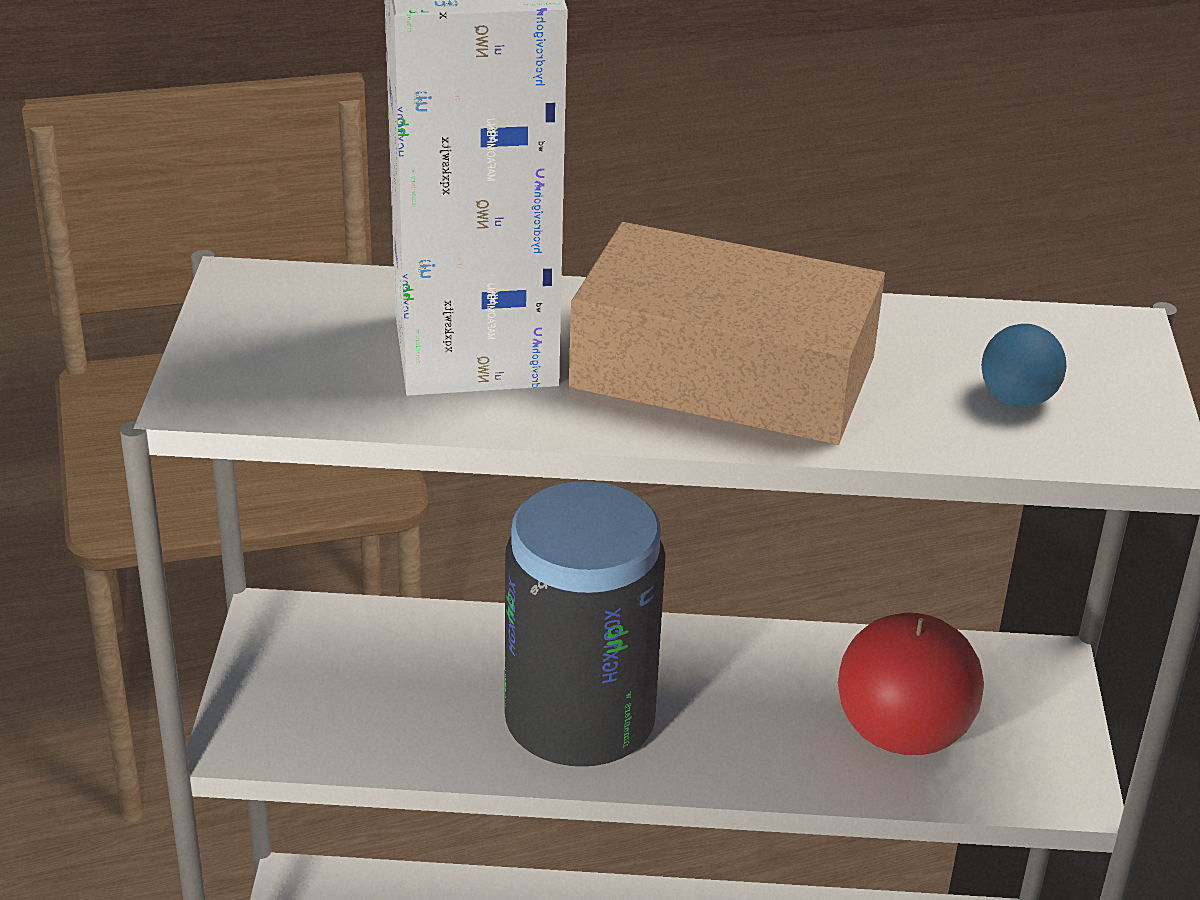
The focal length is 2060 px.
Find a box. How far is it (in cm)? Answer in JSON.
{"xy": [726, 331], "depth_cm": 94.2}
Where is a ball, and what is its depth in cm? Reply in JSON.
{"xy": [1023, 365], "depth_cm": 96.1}
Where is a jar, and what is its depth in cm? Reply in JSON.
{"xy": [583, 623], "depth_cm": 103.4}
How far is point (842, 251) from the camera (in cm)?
393.8
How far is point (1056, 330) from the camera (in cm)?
104.3
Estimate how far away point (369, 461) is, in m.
0.956
